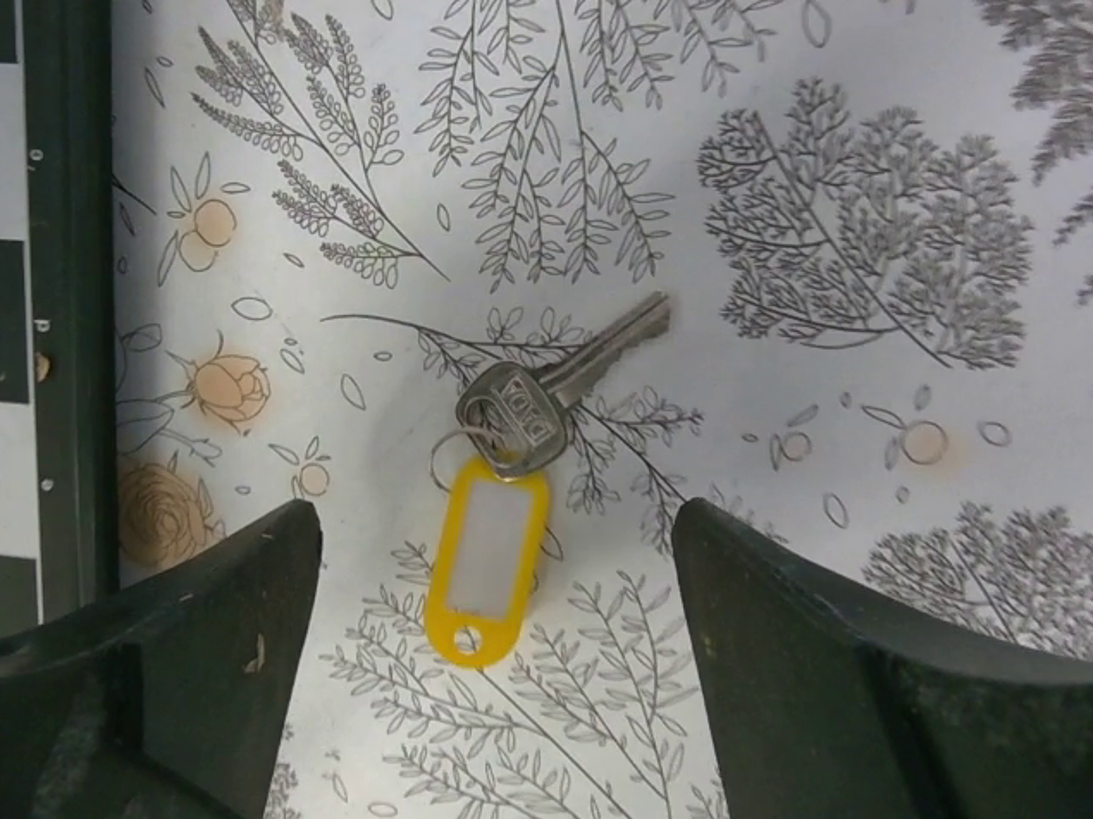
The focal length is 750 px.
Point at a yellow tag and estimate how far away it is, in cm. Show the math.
Location: (494, 523)
Edge pixels: (437, 554), (533, 577)
Size in pixels = √((533 − 437)² + (577 − 554)²) = 99 px
Actual size ≈ 2.2 cm
Depth = focal length × actual size ÷ size in pixels = 750 × 2.2 ÷ 99 = 16.7 cm
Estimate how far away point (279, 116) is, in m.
0.166
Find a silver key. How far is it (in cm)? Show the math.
Location: (515, 403)
Edge pixels: (475, 443), (670, 317)
Size in pixels = √((670 − 475)² + (443 − 317)²) = 232 px
Actual size ≈ 5.1 cm
Depth = focal length × actual size ÷ size in pixels = 750 × 5.1 ÷ 232 = 16.5 cm
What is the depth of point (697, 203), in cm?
15.5
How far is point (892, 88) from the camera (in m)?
0.146
